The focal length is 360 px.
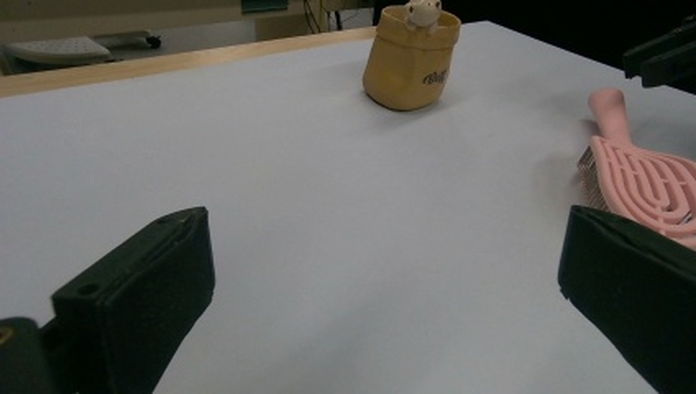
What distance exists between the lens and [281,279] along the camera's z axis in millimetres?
186

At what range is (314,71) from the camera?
0.392 m

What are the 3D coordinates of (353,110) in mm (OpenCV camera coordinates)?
(5, -81, 335)

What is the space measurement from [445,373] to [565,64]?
52.2cm

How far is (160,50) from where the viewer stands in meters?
1.873

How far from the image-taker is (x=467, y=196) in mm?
257

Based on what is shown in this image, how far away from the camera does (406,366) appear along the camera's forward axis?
159mm

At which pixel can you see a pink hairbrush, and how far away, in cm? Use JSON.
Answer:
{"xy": [641, 174], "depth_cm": 24.3}

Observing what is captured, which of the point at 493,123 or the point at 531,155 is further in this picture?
the point at 493,123

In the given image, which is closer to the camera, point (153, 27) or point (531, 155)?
point (531, 155)

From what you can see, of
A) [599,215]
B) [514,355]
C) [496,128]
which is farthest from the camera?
[496,128]

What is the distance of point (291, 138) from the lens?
28.7 cm

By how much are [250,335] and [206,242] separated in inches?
3.89

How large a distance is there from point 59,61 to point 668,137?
1951mm

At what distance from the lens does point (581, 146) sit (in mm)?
334

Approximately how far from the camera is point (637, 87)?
1.544 feet

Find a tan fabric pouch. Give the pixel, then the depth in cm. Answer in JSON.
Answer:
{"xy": [411, 56], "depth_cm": 30.9}

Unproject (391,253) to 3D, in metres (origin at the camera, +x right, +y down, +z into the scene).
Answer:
(0.025, 0.033, 0.209)

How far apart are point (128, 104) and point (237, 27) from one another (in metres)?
2.214
